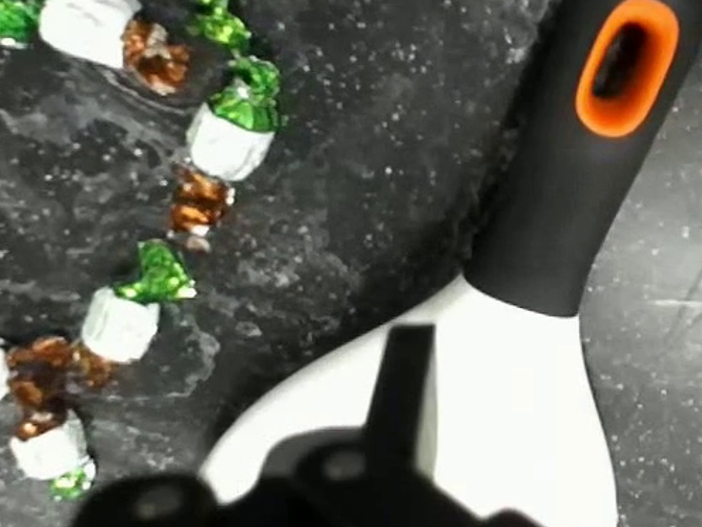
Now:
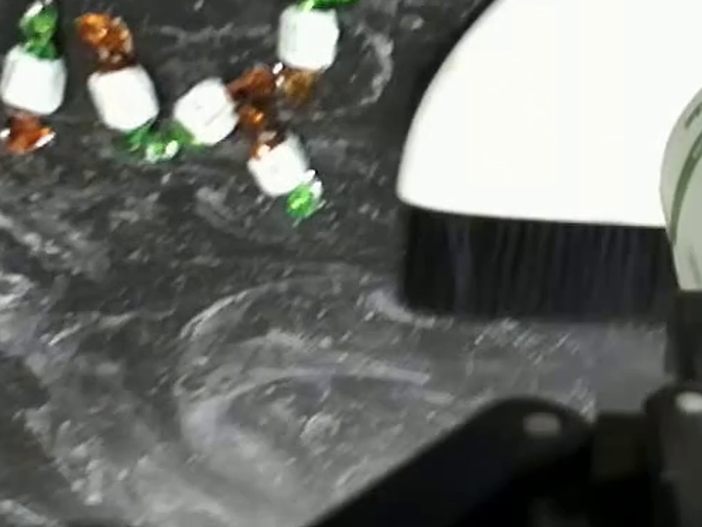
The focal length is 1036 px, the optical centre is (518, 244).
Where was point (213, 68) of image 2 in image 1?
[0, 322]
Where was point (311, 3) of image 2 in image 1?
[132, 292]
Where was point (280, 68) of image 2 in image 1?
[78, 346]
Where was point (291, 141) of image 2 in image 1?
[70, 423]
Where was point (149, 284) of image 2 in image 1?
out of view
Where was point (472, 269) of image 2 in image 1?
out of view
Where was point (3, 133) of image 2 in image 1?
out of view
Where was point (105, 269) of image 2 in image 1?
out of view
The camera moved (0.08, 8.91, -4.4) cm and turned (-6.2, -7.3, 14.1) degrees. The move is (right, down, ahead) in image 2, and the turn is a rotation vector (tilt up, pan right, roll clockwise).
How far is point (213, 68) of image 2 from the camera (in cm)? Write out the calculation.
Same point in image 1: (0, 322)
Lens distortion: small
Without the rotation = (0, 322) rotated by (6.2, 7.3, -14.1) degrees = (177, 311)
Parallax in y = 311 − 68 = 243 px
Pixels from centre = 311 − 244 = 67 px
Depth = (focal length × move down − pixels from centre × move ahead) / parallax = (1036 × 8.91 − 67 × (-4.4)) / 243 = (9230.76 − (-294.8)) / 243 = 9525.56 / 243 = 39.2 cm
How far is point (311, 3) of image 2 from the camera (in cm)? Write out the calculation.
Same point in image 1: (132, 292)
Lens distortion: small
Without the rotation = (132, 292) rotated by (6.2, 7.3, -14.1) degrees = (285, 254)
Parallax in y = 254 − 3 = 251 px
Pixels from centre = 254 − 244 = 10 px
Depth = (focal length × move down − pixels from centre × move ahead) / parallax = (1036 × 8.91 − 10 × (-4.4)) / 251 = (9230.76 − (-44)) / 251 = 9274.76 / 251 = 37.0 cm
